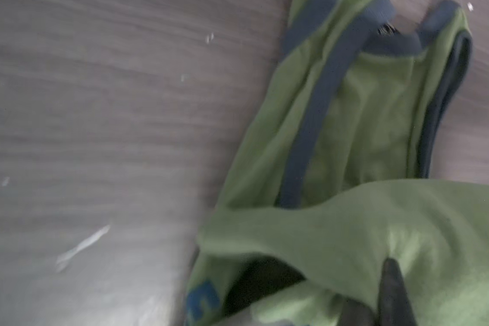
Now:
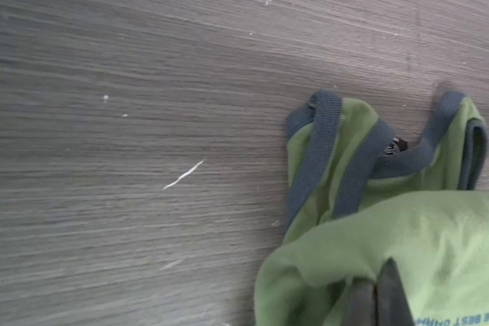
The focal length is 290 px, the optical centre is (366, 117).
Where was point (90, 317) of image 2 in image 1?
out of view
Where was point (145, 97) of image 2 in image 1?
[40, 159]
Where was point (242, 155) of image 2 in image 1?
[162, 218]
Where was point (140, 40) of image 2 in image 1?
[34, 88]
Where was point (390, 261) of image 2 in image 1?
on the gripper
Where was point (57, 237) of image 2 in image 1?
out of view
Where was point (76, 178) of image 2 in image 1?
out of view
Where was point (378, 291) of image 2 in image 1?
on the gripper
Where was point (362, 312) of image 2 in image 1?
on the gripper
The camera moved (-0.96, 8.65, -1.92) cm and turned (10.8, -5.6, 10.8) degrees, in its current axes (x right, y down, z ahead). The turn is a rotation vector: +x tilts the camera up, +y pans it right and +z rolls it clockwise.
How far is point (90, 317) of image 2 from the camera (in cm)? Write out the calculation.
Match in image 1: out of view, so can't triangulate
Depth ≈ 14.2 cm
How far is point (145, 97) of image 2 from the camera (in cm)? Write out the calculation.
Match in image 1: (40, 159)
Lens distortion: small
Corrected for the turn = (40, 159) rotated by (-10.8, 5.6, -10.8) degrees = (98, 267)
Shift in y = 267 - 97 = 170 px
Pixels from centre = 267 - 117 = 150 px
Depth = (focal length · move down - pixels from centre · move ahead) / shift = (290 · 8.65 - 150 · (-1.92)) / 170 = (2508.5 - (-288)) / 170 = 2796.5 / 170 = 16.4 cm
